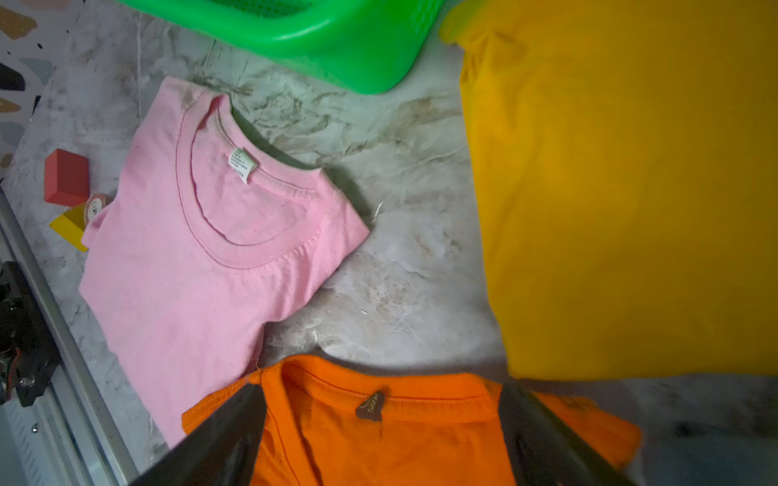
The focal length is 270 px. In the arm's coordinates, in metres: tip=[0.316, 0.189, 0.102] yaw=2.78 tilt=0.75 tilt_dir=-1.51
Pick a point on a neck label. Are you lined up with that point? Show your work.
Neck label: at (370, 406)
Spot straight below the gripper: (432, 355)
Offset right in the picture ~ -0.036 m
Offset up in the picture ~ -0.027 m
Picture right, in the arm's axes = (cos(yaw), sin(yaw)) = (cos(2.78), sin(2.78)) = (-0.935, 0.354)
Picture up, in the arm's axes = (-sin(yaw), cos(yaw)) = (-0.354, -0.935)
Move = offset right * picture right + offset up * picture up = -0.036 * (-0.935, 0.354) + (-0.027) * (-0.354, -0.935) = (0.043, 0.013) m
New position = tip + move = (0.316, 0.189) + (0.043, 0.013) = (0.359, 0.202) m
Distance to move = sqrt(0.043**2 + 0.013**2) = 0.045 m
Lined up (within 0.02 m)? 0.045 >= 0.02, so no
